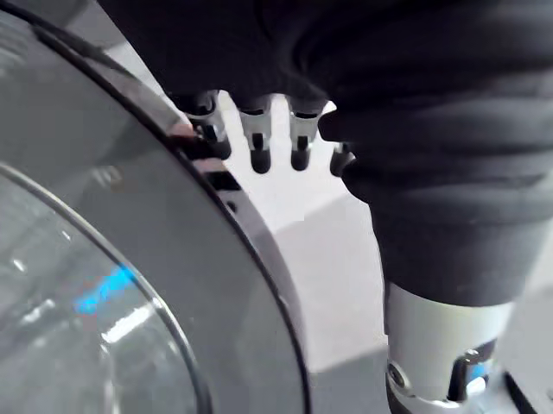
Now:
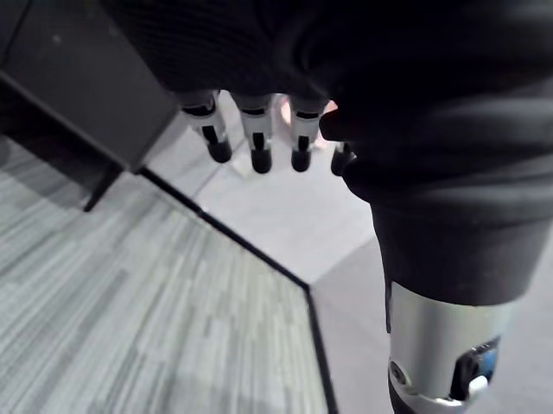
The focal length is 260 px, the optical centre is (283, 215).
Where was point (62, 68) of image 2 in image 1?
out of view
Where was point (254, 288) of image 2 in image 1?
hidden
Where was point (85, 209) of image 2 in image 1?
out of view
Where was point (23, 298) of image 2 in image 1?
out of view
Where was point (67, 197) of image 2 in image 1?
out of view
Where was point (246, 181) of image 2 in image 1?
hidden
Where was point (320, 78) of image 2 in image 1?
on the gripper
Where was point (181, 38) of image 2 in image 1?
on the gripper
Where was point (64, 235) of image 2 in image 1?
out of view
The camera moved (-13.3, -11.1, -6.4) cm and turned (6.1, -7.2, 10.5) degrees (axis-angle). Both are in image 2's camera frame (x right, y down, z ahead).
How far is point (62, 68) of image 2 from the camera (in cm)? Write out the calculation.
Same point in image 1: out of view, so can't triangulate
Depth ≈ 62.7 cm
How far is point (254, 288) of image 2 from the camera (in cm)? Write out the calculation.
Same point in image 1: hidden, so can't triangulate
Depth ≈ 122.9 cm
